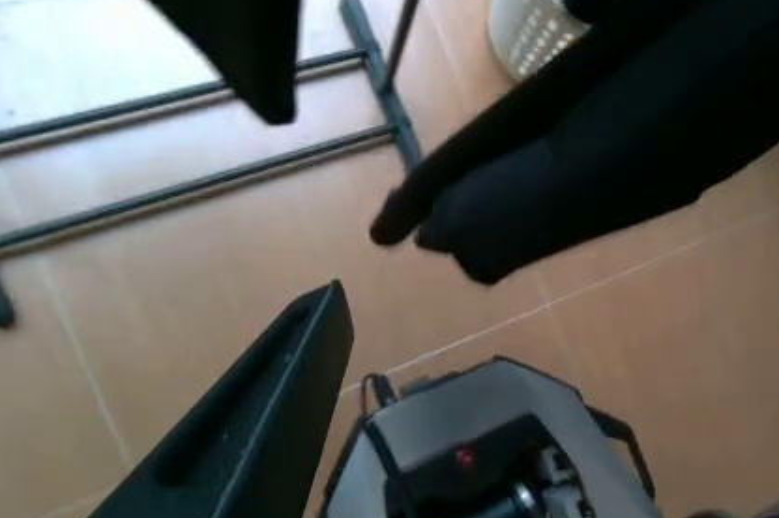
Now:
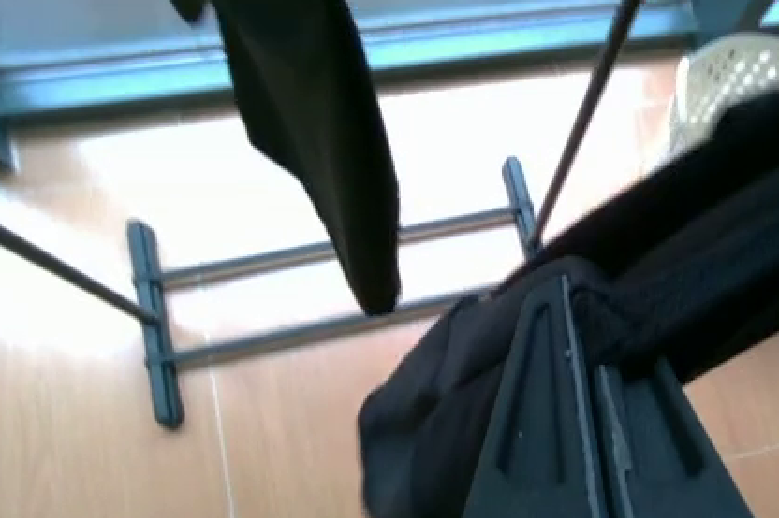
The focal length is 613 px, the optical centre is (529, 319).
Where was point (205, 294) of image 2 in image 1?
[4, 170]
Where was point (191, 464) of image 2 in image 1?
[38, 359]
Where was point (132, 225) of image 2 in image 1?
out of view
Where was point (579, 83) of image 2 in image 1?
out of view
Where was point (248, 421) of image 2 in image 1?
[97, 307]
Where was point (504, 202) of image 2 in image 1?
[347, 44]
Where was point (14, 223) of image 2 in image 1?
out of view
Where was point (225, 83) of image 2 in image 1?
out of view
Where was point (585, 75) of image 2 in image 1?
out of view
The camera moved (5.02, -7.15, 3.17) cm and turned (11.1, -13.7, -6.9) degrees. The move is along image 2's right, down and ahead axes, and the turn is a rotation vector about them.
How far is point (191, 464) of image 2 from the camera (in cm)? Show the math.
Same point in image 1: (38, 359)
Lens distortion: small
Without the rotation = (38, 359) rotated by (-11.1, 13.7, 6.9) degrees = (228, 422)
Shift in y = 422 − 464 = -42 px
Pixels from centre = 422 − 319 = 103 px
Depth = (focal length × move down − pixels from centre × move ahead) ÷ shift = (613 × (-7.15) − 103 × 3.17) ÷ (-42) = (-4382.95 − 326.51) ÷ (-42) = -4709.46 ÷ (-42) = 112.1 cm
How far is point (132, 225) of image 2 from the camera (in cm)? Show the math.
Same point in image 1: out of view, so can't triangulate
Depth ≈ 116.7 cm
